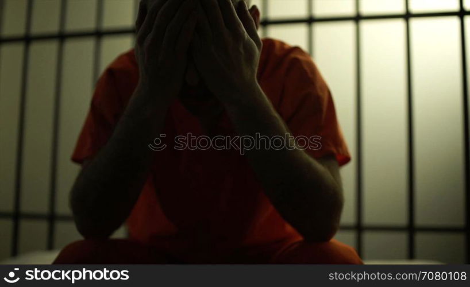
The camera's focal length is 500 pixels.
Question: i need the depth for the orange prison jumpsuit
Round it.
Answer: approx. 0.87 m

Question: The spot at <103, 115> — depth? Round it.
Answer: approx. 0.89 m

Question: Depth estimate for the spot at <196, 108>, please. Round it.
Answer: approx. 0.86 m

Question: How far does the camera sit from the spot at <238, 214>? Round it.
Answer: approx. 0.87 m

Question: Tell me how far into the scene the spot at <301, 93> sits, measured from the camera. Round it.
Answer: approx. 0.85 m

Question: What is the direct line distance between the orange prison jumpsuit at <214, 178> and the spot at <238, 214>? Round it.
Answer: approx. 0.08 m

